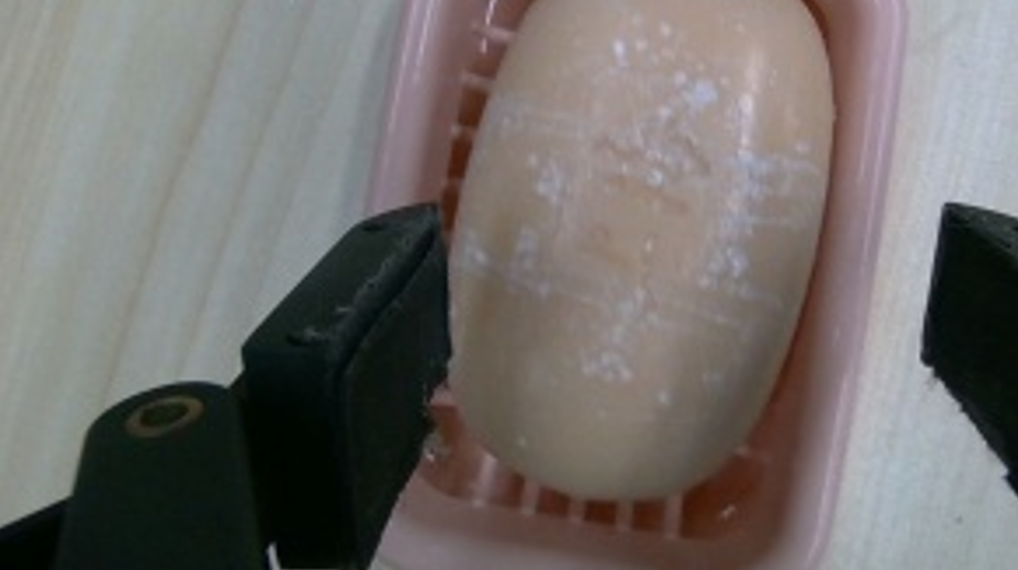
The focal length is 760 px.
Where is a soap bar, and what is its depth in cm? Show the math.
Pixel: (645, 183)
Opposite edges: (468, 179), (810, 265)
Apparent size = sqrt((810 - 468)^2 + (265 - 179)^2) = 353 px
True size: about 5.6 cm
Depth = focal length * true size / apparent size = 760 * 5.6 / 353 = 12.1 cm
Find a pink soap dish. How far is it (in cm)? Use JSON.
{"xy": [701, 557], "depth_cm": 13.1}
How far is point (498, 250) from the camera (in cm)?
11.7
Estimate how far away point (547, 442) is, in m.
0.12
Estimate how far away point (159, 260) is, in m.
0.16
